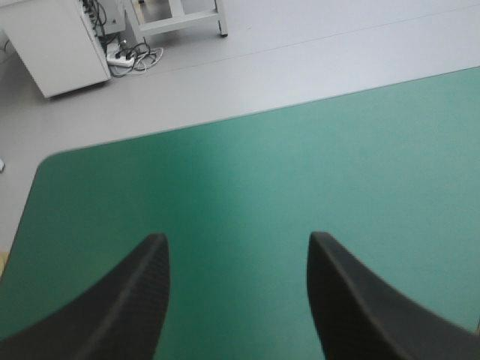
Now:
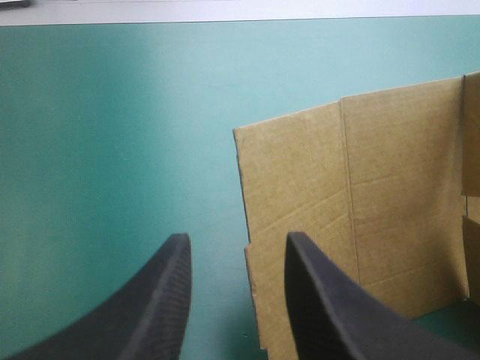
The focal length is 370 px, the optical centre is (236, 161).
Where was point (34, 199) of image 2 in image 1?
hidden
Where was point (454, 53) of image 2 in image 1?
out of view
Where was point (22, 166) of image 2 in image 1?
hidden
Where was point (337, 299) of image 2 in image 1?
on the gripper
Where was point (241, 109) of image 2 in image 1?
[319, 192]
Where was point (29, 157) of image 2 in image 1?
hidden
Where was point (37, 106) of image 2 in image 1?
[151, 212]
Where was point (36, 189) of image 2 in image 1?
hidden
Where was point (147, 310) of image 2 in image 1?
on the gripper
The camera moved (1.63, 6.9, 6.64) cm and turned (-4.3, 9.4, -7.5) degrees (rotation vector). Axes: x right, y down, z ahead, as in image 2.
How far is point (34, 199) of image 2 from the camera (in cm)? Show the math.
In image 1: hidden, so can't triangulate
Estimated depth ≈ 32.0 cm
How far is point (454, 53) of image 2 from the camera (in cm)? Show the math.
In image 1: out of view, so can't triangulate
Estimated depth ≈ 49.9 cm
